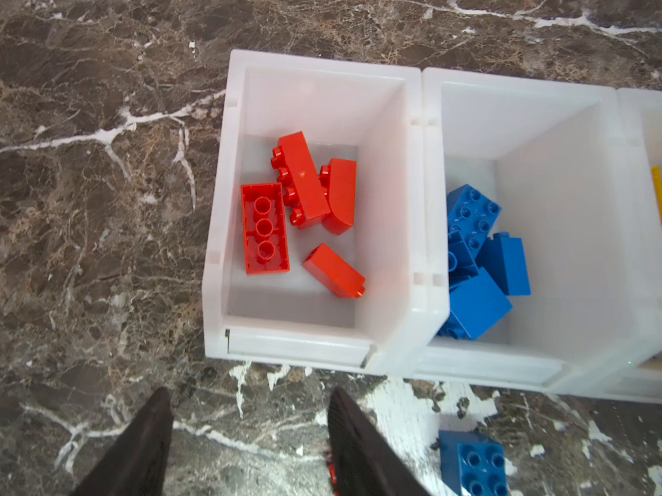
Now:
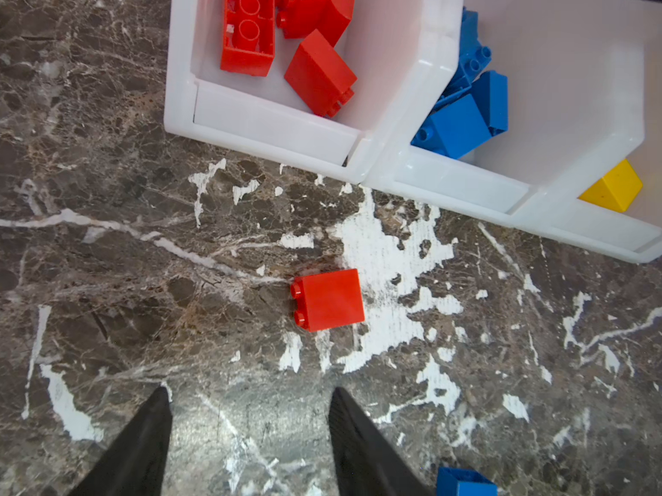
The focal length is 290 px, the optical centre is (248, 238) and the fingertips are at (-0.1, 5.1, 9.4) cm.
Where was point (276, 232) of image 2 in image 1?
[310, 412]
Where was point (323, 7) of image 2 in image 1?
[327, 215]
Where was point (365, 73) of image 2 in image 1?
[372, 276]
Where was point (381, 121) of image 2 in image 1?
[389, 342]
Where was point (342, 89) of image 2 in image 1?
[353, 293]
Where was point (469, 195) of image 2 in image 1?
[497, 373]
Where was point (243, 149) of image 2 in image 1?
[271, 356]
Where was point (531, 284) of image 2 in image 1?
[598, 432]
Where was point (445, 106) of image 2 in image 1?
[456, 288]
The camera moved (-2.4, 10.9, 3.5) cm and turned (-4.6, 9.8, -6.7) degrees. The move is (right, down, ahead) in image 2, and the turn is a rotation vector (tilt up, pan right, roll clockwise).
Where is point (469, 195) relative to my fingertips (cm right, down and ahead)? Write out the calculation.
In image 1: (497, 373)
Lens distortion: small
Without the rotation = (497, 373) rotated by (4.6, -9.8, 6.7) degrees = (402, 354)
Disparity in y = 354 - 195 = 159 px
Pixels from centre = 354 - 238 = 116 px
Depth = (focal length · move down - pixels from centre · move ahead) / disparity = (290 · 10.9 - 116 · 3.5) / 159 = (3161 - 406) / 159 = 2755 / 159 = 17.3 cm
Right of the camera = (x - centre x) · depth / focal length = (469 - 248) · 17.3 / 290 = 13.2 cm
Down from the camera = (y - centre y) · depth / focal length = (195 - 238) · 17.3 / 290 = -2.6 cm
From the fingertips = (right, down, depth) - fingertips = (13.2, -2.6, 17.3) - (-0.1, 5.1, 9.4) = (13.3, -7.7, 7.9) cm
Would the fingertips close on that exact spot? no
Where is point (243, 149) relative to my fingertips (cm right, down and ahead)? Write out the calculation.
In image 1: (271, 356)
Lens distortion: small
Without the rotation = (271, 356) rotated by (4.6, -9.8, 6.7) degrees = (209, 329)
Disparity in y = 329 - 149 = 180 px
Pixels from centre = 329 - 238 = 91 px
Depth = (focal length · move down - pixels from centre · move ahead) / disparity = (290 · 10.9 - 91 · 3.5) / 180 = (3161 - 318.5) / 180 = 2842.5 / 180 = 15.8 cm
Right of the camera ≈ -0.3 cm
Down from the camera ≈ -4.6 cm
From the fingertips = (right, down, depth) - fingertips = (-0.3, -4.6, 15.8) - (-0.1, 5.1, 9.4) = (-0.2, -9.7, 6.4) cm
Would the fingertips close on that exact spot? no
